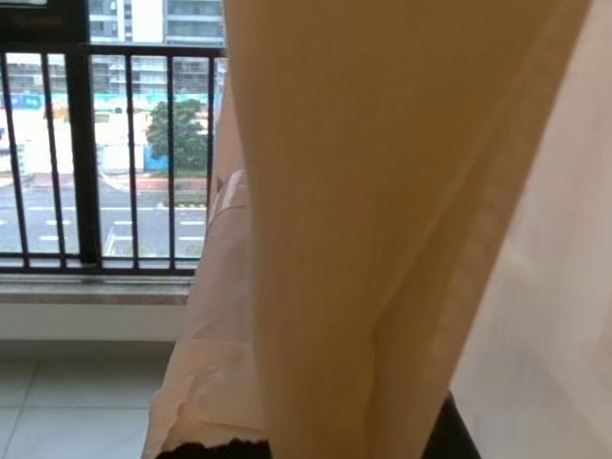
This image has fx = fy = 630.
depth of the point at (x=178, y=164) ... 204 centimetres
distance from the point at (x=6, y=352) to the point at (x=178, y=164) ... 88 centimetres
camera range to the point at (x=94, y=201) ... 204 centimetres
